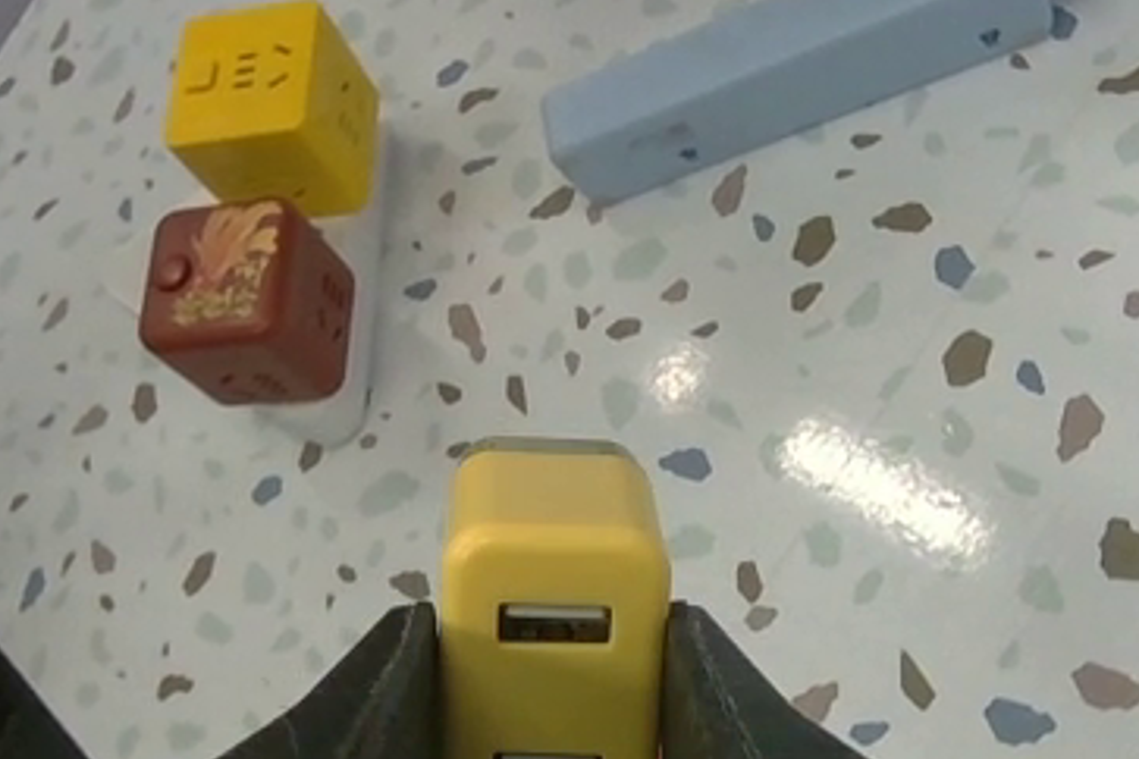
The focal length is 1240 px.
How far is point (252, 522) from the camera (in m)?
0.508
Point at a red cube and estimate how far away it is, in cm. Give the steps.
Pixel: (246, 308)
Opposite edges: (145, 301), (352, 301)
Size in pixels = 352 - 145 = 207 px
Real size ~ 7.5 cm
Distance from the camera = focal length * real size / size in pixels = 1240 * 7.5 / 207 = 44.9 cm
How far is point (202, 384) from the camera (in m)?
0.452
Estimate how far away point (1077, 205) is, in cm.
38.2
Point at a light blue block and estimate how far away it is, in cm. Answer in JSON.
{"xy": [936, 4], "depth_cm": 39.0}
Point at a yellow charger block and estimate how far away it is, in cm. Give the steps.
Pixel: (274, 98)
Opposite edges: (171, 108), (378, 108)
Size in pixels = 378 - 171 = 207 px
Real size ~ 8.1 cm
Distance from the camera = focal length * real size / size in pixels = 1240 * 8.1 / 207 = 48.5 cm
